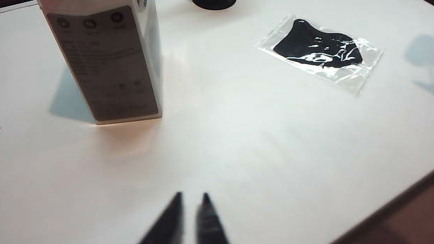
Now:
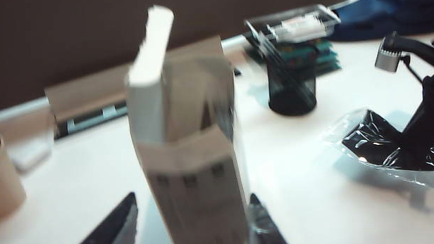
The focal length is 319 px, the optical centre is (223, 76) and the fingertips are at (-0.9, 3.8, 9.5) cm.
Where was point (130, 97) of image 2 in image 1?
out of view
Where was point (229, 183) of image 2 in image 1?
[129, 32]
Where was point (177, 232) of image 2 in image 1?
[82, 76]
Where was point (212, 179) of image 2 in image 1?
[112, 26]
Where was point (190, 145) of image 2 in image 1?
out of view
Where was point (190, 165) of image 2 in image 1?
[89, 8]
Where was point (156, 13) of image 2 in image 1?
out of view
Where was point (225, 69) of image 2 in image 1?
out of view
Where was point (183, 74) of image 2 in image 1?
out of view
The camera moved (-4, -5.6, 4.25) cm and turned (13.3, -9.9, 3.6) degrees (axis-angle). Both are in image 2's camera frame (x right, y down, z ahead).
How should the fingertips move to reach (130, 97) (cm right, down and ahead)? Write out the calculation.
In image 1: out of view, so can't triangulate
Depth: about 22.4 cm
Right of the camera = (x - centre x) * depth / focal length = (130 - 223) * 22.4 / 319 = -6.5 cm
Down from the camera = (y - centre y) * depth / focal length = (97 - 76) * 22.4 / 319 = 1.5 cm
From the fingertips = (right, down, depth) - fingertips = (-6.5, 1.5, 22.4) - (-0.9, 3.8, 9.5) = (-5.6, -2.3, 12.9) cm
Would closing now pinch that exact spot? no
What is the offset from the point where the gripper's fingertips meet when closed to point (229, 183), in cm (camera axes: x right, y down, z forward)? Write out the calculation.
In image 1: (129, 32)
Lens distortion: small
With the camera's turn undone = (129, 32) rotated by (-13.3, 9.9, -3.6) degrees = (187, 111)
Disparity in y = 111 - 183 = -72 px
Pixels from centre = 111 - 76 = 35 px
Depth = (focal length * move down - pixels from centre * move ahead) / disparity = (319 * (-5.6) - 35 * 4.25) / (-72) = (-1786.4 - 148.75) / (-72) = -1935.15 / (-72) = 26.9 cm
Right of the camera = (x - centre x) * depth / focal length = (229 - 223) * 26.9 / 319 = 0.5 cm
Down from the camera = (y - centre y) * depth / focal length = (183 - 76) * 26.9 / 319 = 9.0 cm
From the fingertips = (right, down, depth) - fingertips = (0.5, 9.0, 26.9) - (-0.9, 3.8, 9.5) = (1.4, 5.2, 17.4) cm
Would closing now pinch that exact spot? no
